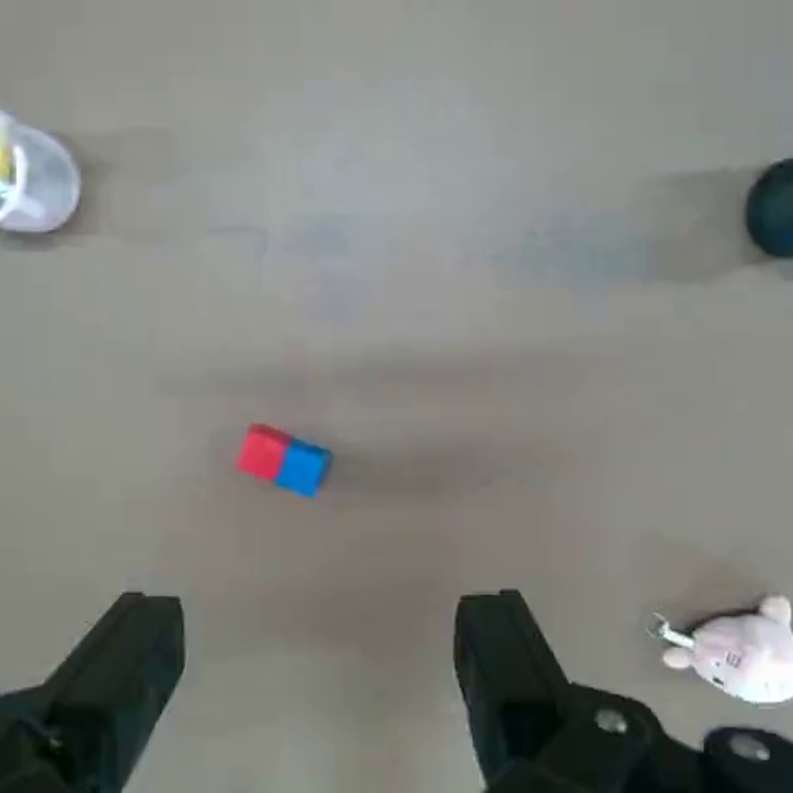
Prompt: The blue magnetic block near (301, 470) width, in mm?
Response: 36 millimetres

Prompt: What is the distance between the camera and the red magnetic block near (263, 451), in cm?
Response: 53.9 centimetres

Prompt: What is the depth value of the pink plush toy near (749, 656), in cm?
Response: 55.6 centimetres

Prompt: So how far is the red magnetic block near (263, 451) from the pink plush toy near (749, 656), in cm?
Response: 46.0 centimetres

